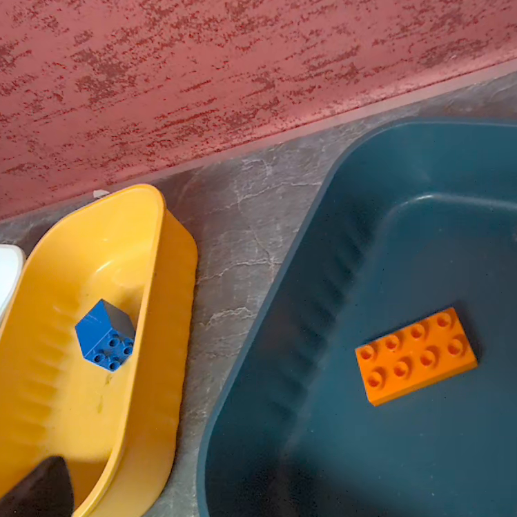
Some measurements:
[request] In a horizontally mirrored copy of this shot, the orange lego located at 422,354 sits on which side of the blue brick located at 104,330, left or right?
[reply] left
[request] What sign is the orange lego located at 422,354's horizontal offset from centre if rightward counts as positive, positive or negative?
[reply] positive
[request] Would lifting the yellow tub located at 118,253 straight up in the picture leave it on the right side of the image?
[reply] no
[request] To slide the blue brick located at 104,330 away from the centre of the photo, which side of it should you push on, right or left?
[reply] right
